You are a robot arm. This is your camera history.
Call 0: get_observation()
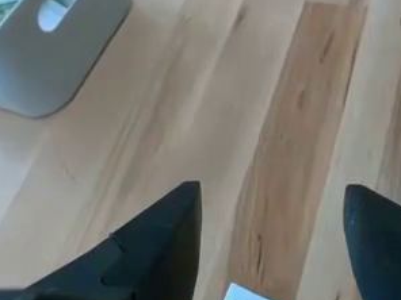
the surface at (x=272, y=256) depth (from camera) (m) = 0.226
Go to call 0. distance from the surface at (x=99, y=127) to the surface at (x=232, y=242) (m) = 0.119
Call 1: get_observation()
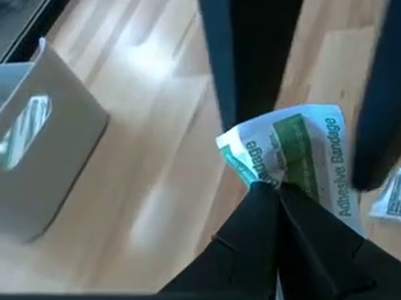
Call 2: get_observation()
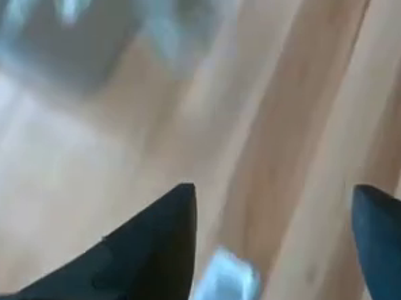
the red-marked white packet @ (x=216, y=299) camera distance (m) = 0.226
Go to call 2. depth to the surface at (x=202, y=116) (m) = 0.277
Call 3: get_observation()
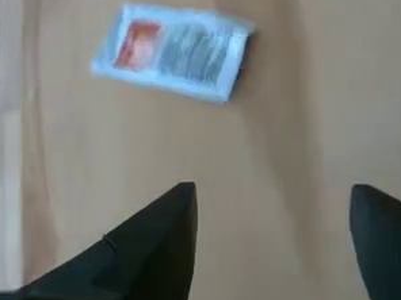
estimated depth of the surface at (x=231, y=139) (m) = 0.146
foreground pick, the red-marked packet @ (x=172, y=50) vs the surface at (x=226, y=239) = surface at (x=226, y=239)
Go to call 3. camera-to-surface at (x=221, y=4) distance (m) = 0.163
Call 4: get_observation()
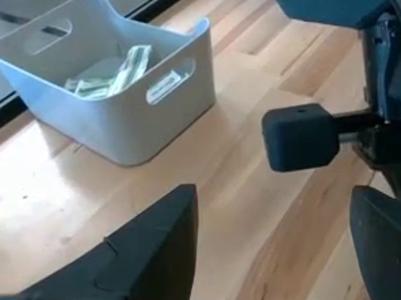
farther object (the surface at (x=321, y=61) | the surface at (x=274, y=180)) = surface at (x=321, y=61)
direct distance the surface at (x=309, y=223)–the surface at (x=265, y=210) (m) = 0.034
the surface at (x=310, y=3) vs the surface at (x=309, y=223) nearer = surface at (x=310, y=3)
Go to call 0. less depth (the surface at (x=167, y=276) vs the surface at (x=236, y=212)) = surface at (x=167, y=276)
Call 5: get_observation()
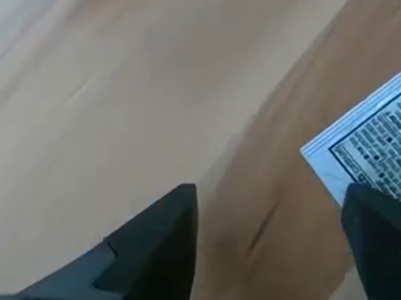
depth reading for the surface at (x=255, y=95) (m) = 0.112
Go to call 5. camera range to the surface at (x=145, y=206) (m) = 0.114
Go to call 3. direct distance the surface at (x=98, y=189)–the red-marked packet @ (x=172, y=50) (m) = 0.058
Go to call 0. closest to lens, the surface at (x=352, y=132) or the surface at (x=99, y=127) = surface at (x=352, y=132)
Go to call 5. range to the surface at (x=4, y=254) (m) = 0.121
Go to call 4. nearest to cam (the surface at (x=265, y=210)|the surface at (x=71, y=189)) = surface at (x=265, y=210)
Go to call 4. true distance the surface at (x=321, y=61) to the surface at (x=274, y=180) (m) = 0.172
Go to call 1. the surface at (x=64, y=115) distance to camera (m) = 0.334
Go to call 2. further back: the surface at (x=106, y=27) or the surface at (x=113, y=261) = surface at (x=106, y=27)
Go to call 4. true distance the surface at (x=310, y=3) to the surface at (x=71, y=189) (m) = 0.282
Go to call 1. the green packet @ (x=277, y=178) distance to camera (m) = 0.103
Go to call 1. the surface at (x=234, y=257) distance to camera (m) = 0.068
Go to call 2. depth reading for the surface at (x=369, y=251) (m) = 0.090
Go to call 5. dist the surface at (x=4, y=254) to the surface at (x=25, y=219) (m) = 0.010
